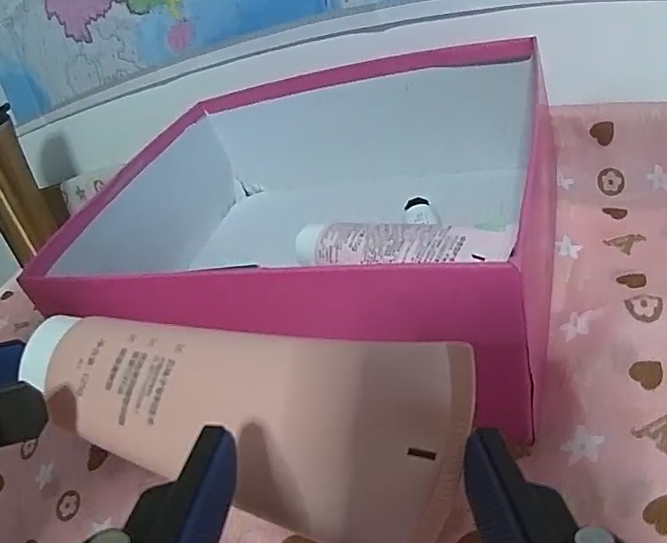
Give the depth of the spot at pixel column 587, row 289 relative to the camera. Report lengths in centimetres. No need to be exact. ~28 cm
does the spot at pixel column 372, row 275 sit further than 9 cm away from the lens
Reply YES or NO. YES
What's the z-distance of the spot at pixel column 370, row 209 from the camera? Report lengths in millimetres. ~410 mm
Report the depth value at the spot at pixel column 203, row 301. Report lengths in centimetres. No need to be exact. ~22 cm
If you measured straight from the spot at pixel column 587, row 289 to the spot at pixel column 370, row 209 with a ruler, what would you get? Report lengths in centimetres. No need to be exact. ~18 cm
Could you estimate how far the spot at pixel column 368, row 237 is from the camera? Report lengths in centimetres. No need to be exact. ~31 cm
